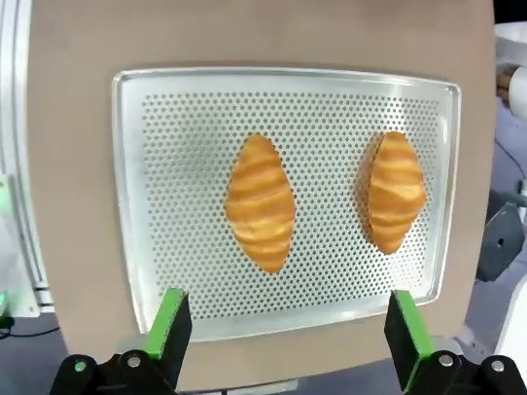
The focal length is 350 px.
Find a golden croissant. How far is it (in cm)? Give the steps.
Position in the image: (261, 209)
Opposite edges: (240, 152), (282, 265)
Span in pixels = √((282 − 240)² + (265 − 152)²) = 121 px
Physical span ≈ 12.7 cm
Depth = focal length × physical span ÷ span in pixels = 350 × 12.7 ÷ 121 = 36.7 cm
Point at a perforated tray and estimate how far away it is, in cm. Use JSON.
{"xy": [183, 122], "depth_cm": 34.5}
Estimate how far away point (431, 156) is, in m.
0.43
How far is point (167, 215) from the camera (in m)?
0.36
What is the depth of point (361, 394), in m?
1.69
